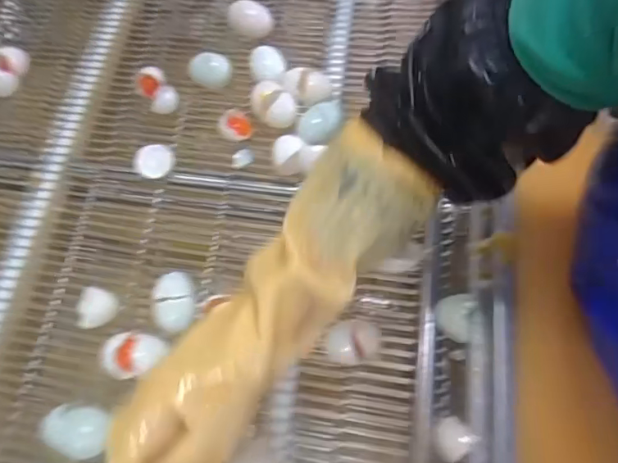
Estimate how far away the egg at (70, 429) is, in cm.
46.6
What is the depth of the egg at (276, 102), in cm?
59.1
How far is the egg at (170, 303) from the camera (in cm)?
50.6
